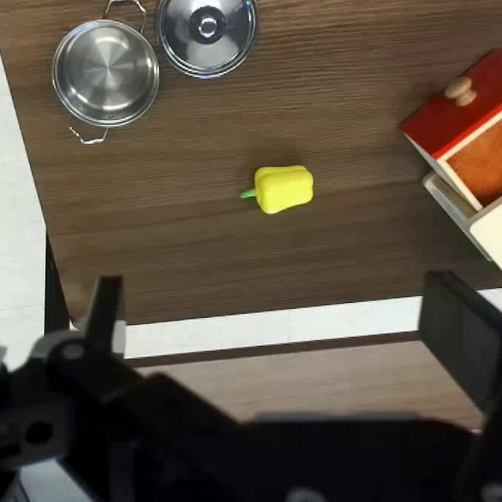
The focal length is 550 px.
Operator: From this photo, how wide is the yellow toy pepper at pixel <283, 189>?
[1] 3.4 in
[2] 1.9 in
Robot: 2
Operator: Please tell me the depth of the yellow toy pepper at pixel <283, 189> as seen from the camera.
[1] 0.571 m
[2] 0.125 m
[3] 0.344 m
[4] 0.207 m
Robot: 1
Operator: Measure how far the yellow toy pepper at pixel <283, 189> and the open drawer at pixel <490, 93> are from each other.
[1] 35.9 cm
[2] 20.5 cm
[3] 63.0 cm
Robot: 2
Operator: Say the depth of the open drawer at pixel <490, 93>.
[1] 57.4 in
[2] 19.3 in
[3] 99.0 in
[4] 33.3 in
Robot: 2
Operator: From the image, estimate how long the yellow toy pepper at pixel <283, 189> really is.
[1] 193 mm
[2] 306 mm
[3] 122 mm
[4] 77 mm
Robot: 4
